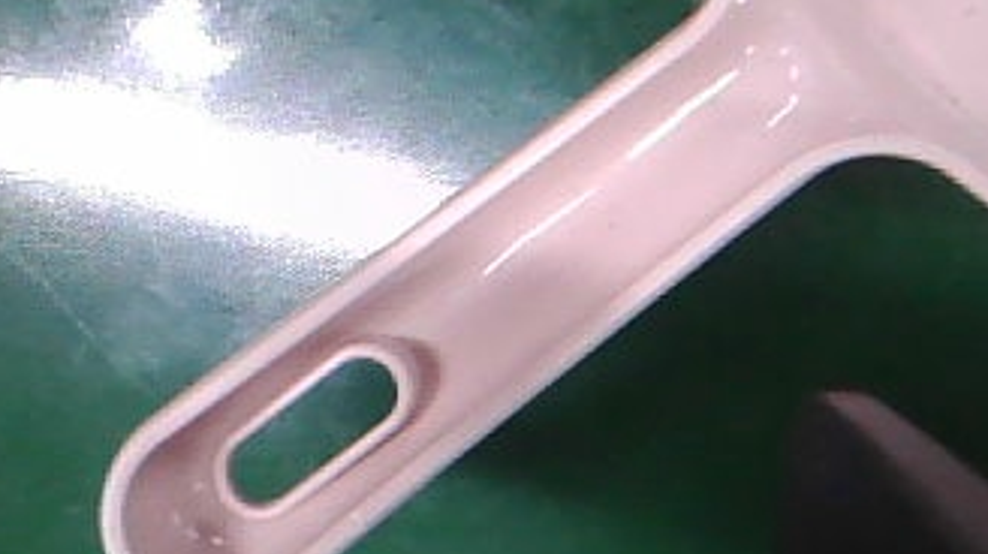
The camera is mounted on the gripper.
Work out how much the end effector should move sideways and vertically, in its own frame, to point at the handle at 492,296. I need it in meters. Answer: 0.018 meters right, then 0.029 meters down
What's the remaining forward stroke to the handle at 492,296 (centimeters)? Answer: 8.8 centimeters
